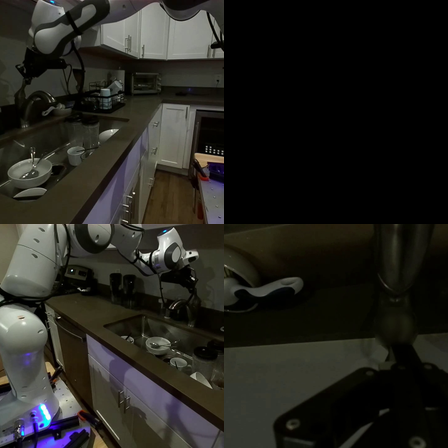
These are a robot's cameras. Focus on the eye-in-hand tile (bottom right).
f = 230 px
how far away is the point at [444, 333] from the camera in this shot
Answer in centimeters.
34.0 cm.
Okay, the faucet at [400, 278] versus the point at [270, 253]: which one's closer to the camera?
The faucet at [400, 278] is nearer the lens.
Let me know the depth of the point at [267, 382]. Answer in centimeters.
That's 39.9 cm.
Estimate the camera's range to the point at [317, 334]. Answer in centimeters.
About 40.1 cm from the camera.
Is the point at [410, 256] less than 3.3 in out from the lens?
Nope.
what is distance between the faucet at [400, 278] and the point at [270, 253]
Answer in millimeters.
approx 282 mm
